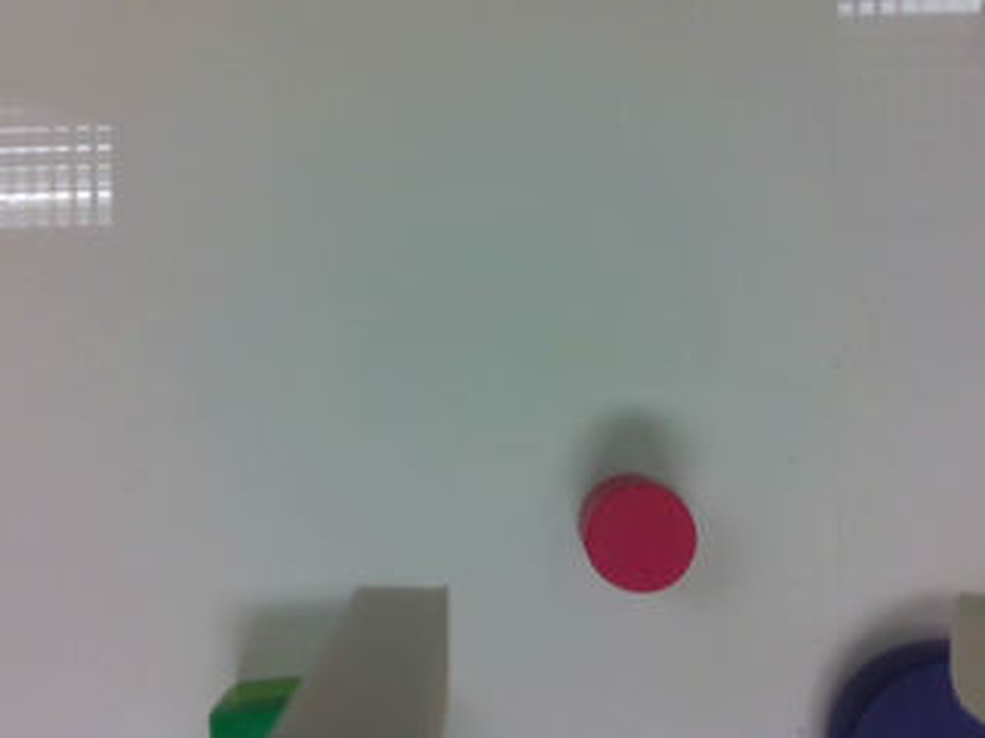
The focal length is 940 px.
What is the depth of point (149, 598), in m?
0.323
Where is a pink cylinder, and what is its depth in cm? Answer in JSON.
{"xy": [638, 536], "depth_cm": 29.5}
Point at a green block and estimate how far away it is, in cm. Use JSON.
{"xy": [253, 708], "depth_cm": 29.8}
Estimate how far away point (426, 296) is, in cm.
31.8
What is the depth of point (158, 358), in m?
0.321
